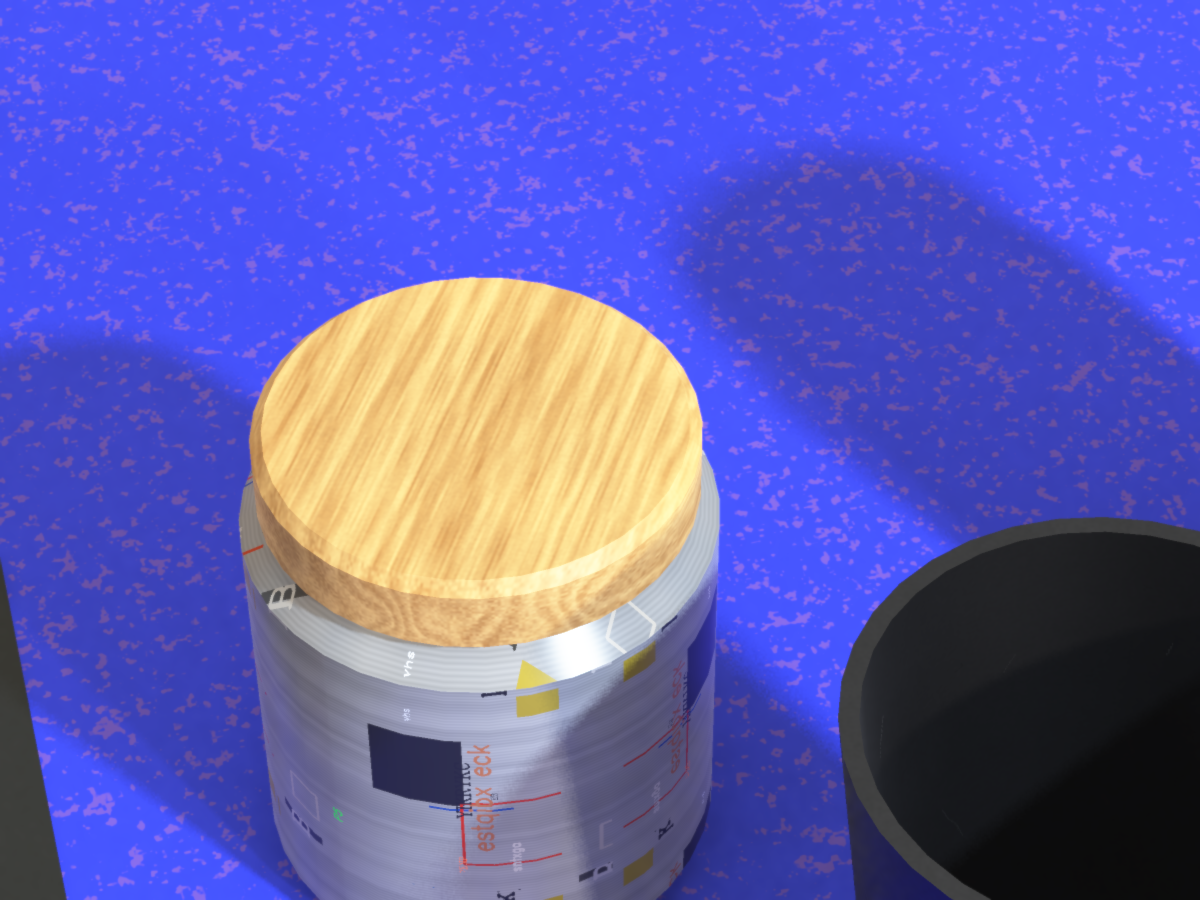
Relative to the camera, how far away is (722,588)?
2.024 ft

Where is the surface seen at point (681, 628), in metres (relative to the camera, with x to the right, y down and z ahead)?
(0.013, 0.028, 0.515)

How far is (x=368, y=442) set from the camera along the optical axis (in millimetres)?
510

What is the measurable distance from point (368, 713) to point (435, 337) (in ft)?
0.21

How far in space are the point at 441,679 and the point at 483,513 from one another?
1.04 inches

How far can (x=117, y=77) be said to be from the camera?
72.6cm

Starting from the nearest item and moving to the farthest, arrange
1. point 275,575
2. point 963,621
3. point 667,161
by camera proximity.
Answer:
point 963,621 → point 275,575 → point 667,161

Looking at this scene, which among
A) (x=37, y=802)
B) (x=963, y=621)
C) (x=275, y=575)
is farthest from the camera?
(x=37, y=802)

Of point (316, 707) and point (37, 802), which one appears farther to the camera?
point (37, 802)

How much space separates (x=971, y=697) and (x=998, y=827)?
31 mm

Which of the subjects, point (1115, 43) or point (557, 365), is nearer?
point (557, 365)

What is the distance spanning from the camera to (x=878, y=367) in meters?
0.66

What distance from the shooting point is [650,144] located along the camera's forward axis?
709 millimetres

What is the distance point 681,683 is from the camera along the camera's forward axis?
20.68 inches

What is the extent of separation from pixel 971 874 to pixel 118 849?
0.15 metres

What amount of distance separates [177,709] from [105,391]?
0.09 m

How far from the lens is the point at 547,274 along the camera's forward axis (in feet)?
2.23

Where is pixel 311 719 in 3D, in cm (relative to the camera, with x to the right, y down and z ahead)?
(-4.6, 4.3, 52.1)

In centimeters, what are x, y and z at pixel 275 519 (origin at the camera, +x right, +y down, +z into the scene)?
(-5.0, 1.1, 50.1)

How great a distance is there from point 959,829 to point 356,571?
4.06 inches

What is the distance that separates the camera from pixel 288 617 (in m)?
0.51

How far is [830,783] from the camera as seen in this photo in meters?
0.58

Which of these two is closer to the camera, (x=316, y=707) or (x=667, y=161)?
(x=316, y=707)
